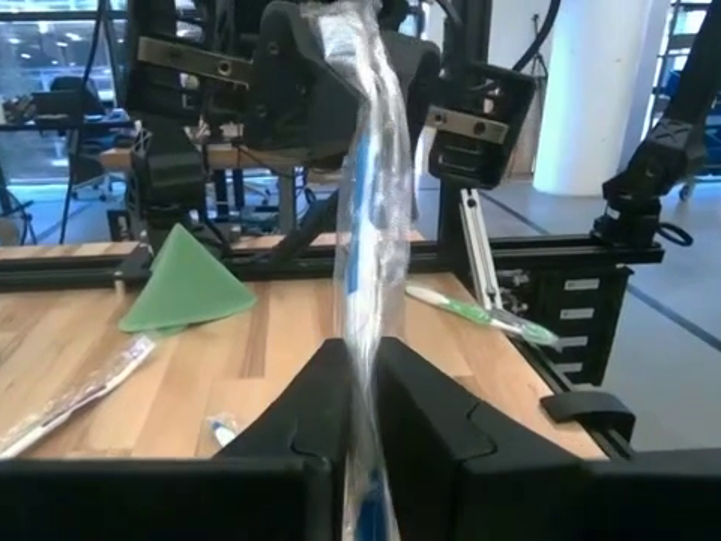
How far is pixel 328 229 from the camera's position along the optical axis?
598mm

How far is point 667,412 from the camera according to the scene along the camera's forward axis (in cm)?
174.4

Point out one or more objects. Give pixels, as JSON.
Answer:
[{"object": "wrapper", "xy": [365, 226]}]

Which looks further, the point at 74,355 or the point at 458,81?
the point at 74,355

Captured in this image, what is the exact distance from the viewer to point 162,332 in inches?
18.73

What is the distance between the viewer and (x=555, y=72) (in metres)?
3.779

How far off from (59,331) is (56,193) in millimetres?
3794

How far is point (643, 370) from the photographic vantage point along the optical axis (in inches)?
78.13

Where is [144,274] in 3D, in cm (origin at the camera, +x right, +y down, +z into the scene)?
(-26.0, 0.5, 56.5)

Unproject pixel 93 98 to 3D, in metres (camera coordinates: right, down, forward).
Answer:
(-1.999, -1.289, 3.486)

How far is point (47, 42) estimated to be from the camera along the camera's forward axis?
3503mm

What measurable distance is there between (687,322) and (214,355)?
8.326ft

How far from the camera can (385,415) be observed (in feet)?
0.296

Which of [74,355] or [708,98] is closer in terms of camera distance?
[74,355]

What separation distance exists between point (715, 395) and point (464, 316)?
1.806m

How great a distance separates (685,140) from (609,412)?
381mm

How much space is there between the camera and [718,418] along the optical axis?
67.53 inches
